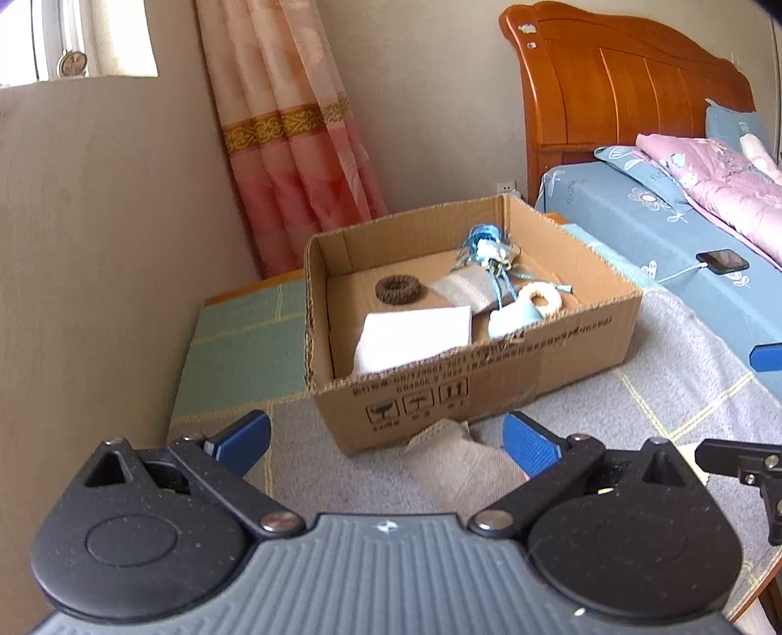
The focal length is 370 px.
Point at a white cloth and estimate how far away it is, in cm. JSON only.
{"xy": [395, 338], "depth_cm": 30.7}
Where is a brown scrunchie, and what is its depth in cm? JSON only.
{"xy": [392, 289], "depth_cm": 36.0}
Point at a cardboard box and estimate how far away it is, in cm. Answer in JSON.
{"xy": [484, 378], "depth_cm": 23.0}
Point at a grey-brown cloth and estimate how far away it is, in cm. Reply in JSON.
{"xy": [463, 475], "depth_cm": 20.7}
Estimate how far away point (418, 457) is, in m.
0.233
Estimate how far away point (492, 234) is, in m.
0.421
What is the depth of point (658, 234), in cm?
64.0
